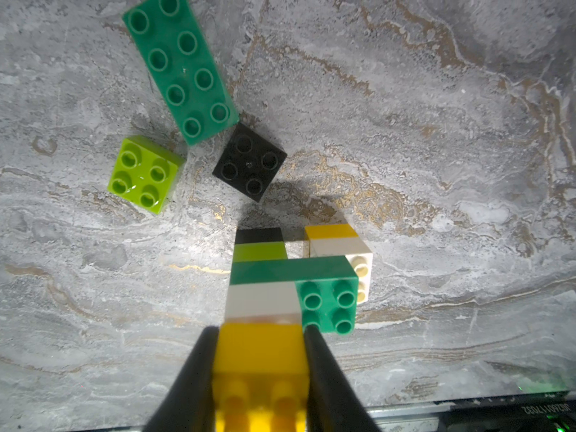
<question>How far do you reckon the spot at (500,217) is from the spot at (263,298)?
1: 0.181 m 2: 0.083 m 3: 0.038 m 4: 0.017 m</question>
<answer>1</answer>
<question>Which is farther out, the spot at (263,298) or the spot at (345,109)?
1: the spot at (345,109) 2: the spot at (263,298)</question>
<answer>1</answer>
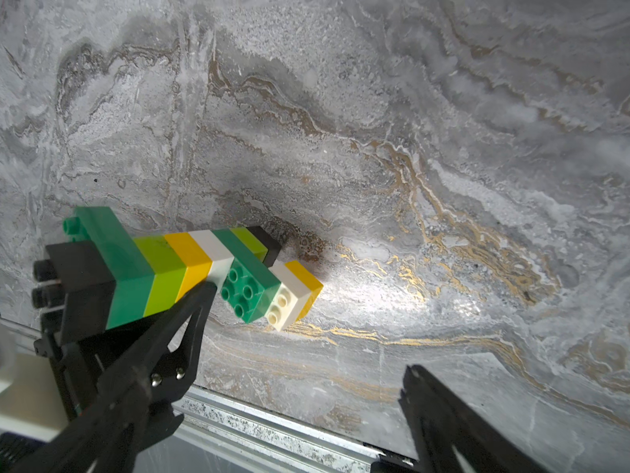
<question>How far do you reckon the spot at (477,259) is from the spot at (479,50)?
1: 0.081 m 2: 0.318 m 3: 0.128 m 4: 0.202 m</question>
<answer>3</answer>
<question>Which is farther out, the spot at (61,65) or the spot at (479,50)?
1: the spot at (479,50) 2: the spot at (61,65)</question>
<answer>2</answer>
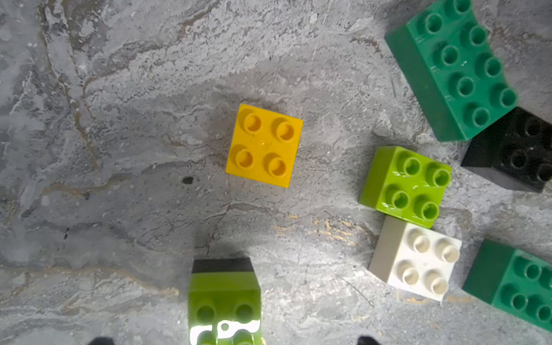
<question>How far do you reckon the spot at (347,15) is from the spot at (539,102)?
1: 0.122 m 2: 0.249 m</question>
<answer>1</answer>
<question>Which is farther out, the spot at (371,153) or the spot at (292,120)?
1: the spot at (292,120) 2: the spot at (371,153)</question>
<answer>2</answer>
